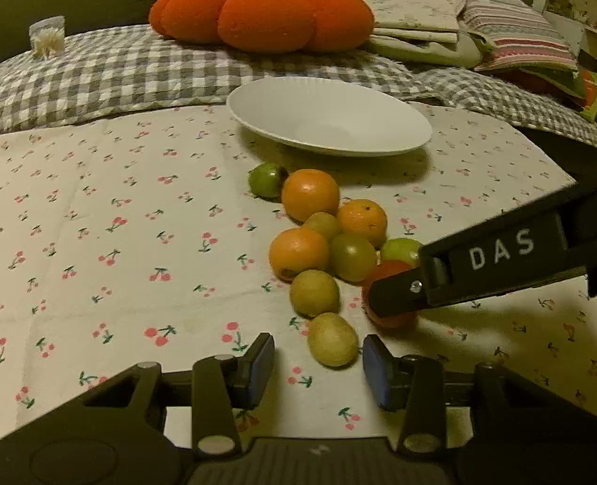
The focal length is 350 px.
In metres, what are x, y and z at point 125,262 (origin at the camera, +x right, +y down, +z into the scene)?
(-0.114, 0.012, 0.210)

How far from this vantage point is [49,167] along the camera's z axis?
28.8 centimetres

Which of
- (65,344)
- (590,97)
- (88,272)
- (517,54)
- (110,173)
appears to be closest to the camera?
(65,344)

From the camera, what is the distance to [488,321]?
0.644 ft

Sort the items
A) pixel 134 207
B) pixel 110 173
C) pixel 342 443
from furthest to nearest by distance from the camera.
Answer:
pixel 110 173
pixel 134 207
pixel 342 443

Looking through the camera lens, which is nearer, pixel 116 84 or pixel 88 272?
pixel 88 272

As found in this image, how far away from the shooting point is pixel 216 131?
0.34 m

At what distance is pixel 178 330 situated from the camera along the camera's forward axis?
0.583ft

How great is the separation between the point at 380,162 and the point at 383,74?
0.740 ft

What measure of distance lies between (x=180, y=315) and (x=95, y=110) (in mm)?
322

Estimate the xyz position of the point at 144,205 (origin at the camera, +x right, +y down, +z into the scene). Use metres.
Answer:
(-0.121, -0.030, 0.254)

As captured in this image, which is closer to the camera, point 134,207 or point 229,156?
point 134,207

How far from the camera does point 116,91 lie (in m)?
0.36

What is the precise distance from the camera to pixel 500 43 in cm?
56.3

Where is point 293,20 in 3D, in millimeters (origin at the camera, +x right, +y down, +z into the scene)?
(-11, -283, 383)

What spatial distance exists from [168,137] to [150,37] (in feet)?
0.99

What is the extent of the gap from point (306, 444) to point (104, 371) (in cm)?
14.1

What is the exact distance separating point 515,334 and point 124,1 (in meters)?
1.00

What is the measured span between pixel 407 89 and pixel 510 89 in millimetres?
303

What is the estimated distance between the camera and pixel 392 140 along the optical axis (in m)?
0.34

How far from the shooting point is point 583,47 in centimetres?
93.2

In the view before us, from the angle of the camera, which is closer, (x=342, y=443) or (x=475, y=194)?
(x=342, y=443)

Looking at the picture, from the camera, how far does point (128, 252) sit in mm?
216
